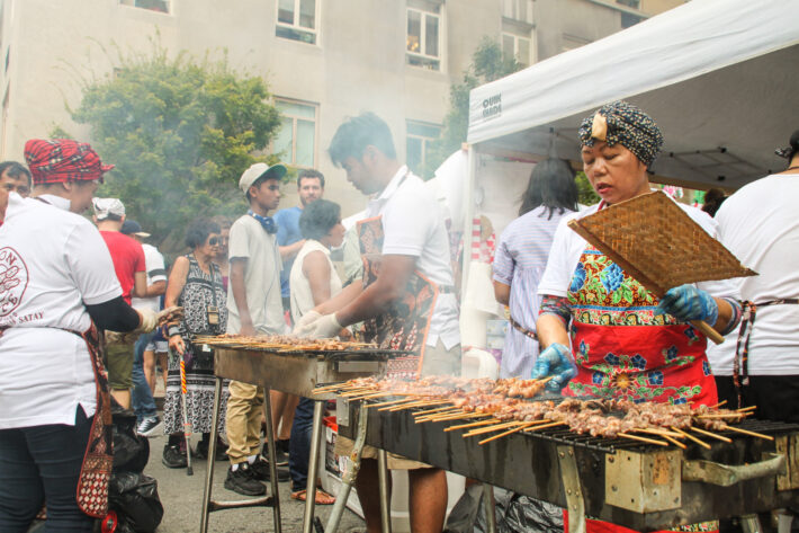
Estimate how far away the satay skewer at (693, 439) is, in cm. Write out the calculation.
Edges: (672, 427), (710, 448)
Actual size ≈ 8.7 cm
Size in the image = √((710 − 672)² + (448 − 427)²) = 43 px
Focal length ≈ 620 px
Distance from the camera = focal length × actual size / size in the image = 620 × 8.7 / 43 = 125.4 cm
